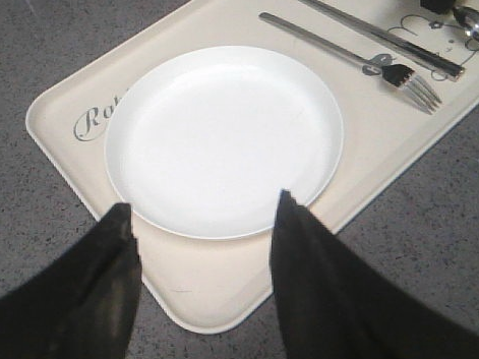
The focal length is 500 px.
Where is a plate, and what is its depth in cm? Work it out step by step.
Pixel: (225, 126)
Edge pixels: (105, 142), (342, 142)
Size in pixels = 342 - 105 = 237 px
Actual size ≈ 18.2 cm
Distance from the camera = focal length · actual size / size in pixels = 500 · 18.2 / 237 = 38.4 cm
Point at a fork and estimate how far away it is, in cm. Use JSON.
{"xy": [397, 74], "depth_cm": 40.3}
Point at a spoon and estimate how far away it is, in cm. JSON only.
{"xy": [476, 24], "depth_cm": 42.6}
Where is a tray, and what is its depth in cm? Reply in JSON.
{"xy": [206, 283], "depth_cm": 33.0}
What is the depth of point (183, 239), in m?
0.351
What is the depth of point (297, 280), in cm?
10.1
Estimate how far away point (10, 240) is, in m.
0.372
